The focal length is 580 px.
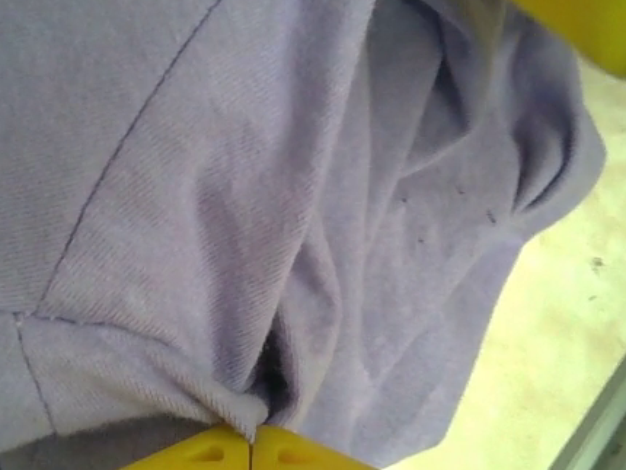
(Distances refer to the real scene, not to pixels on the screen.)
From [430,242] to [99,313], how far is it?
0.366 feet

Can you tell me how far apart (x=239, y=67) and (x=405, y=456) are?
0.406 feet

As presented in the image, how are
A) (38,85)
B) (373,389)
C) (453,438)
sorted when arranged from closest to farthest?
(38,85), (373,389), (453,438)

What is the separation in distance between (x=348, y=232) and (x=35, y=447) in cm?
7.1

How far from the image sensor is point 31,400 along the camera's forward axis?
0.08 meters

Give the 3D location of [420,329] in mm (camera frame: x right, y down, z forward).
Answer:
(30, 27, 167)

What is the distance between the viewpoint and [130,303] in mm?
78

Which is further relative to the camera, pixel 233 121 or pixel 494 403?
pixel 494 403

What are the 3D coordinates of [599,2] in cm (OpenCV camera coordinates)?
(3.3, -2.7, 7.1)

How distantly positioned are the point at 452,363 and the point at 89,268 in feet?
0.42

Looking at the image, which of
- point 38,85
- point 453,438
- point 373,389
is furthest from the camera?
point 453,438

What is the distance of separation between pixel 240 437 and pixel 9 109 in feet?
0.18

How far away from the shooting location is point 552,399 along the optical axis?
209mm

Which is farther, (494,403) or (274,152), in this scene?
(494,403)

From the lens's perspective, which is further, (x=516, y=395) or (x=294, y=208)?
(x=516, y=395)

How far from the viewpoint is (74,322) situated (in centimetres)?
7.7

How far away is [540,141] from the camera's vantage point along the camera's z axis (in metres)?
0.19

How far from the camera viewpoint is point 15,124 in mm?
71

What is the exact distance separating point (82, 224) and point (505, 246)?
0.16 metres

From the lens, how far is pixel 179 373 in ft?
0.27

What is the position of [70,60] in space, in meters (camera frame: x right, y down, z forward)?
(-0.032, -0.023, 0.072)

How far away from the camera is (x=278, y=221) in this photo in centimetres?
9.1

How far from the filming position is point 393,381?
16.0 cm
